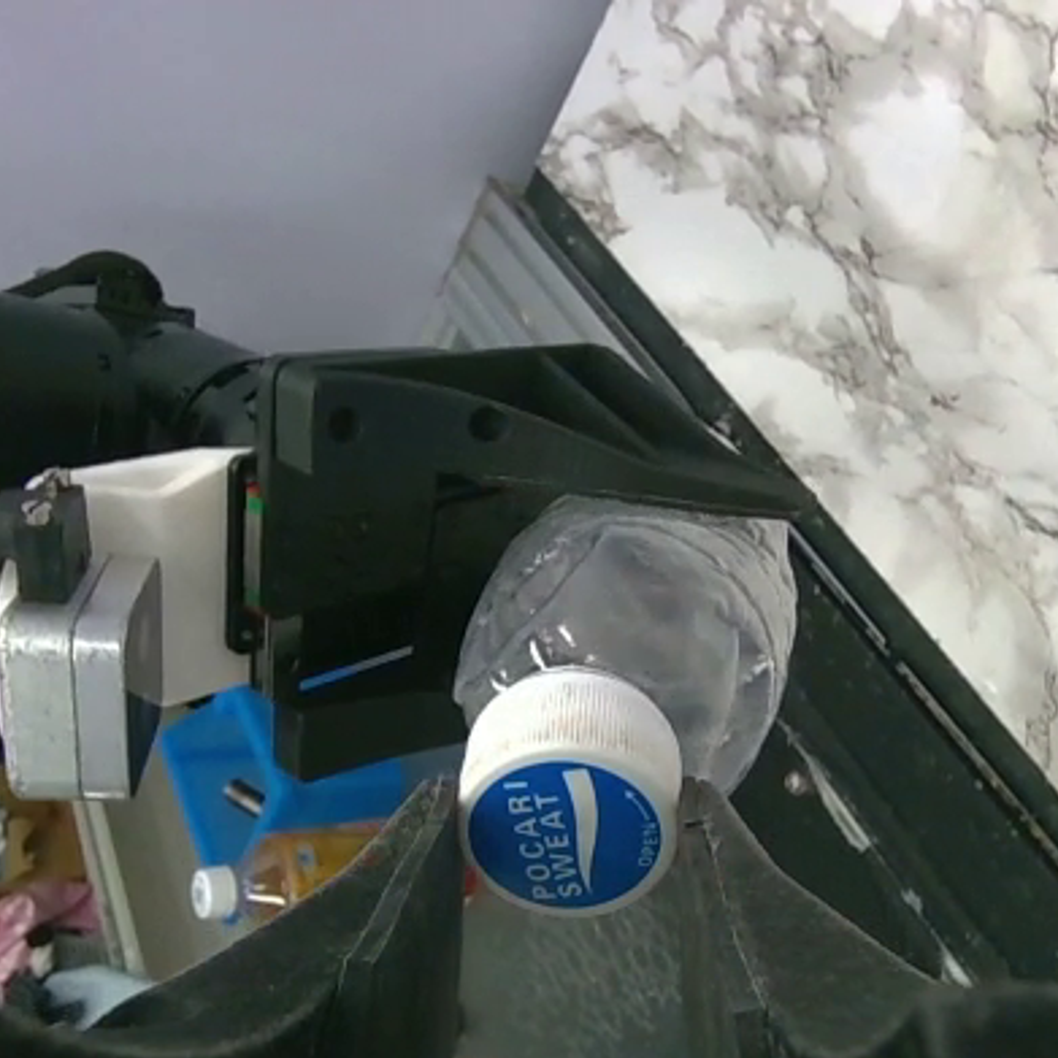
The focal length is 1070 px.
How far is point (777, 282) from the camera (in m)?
0.544
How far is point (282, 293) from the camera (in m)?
0.730
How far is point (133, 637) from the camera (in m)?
0.206
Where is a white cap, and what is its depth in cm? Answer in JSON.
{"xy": [572, 772], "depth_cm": 13.0}
